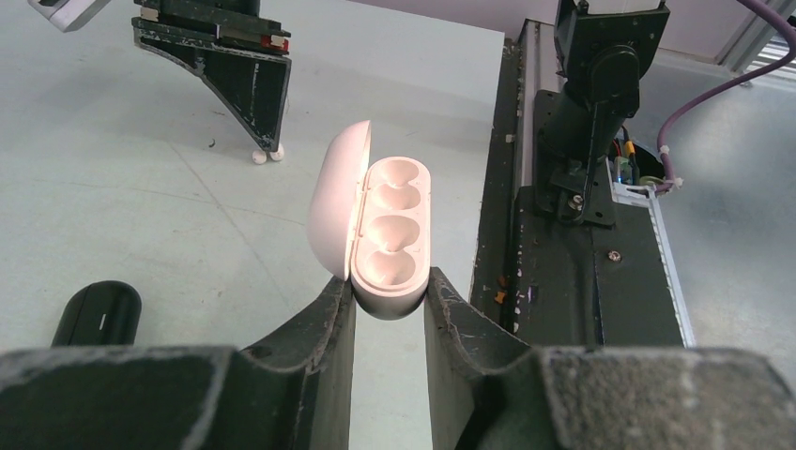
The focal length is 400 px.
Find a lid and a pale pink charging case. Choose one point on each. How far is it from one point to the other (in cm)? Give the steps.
Lid: at (341, 178), depth ≈ 12.3 cm
Pale pink charging case: at (369, 222), depth ≈ 12.9 cm
Gap in the image plane ≈ 1.6 cm
Depth gap = 12.9 − 12.3 = 0.6 cm
Total distance = √(gap in the image plane² + depth gap²) = √(1.6² + 0.6²) = 1.7 cm
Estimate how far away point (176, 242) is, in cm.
29.7
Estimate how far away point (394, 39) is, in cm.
53.7
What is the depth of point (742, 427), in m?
0.031
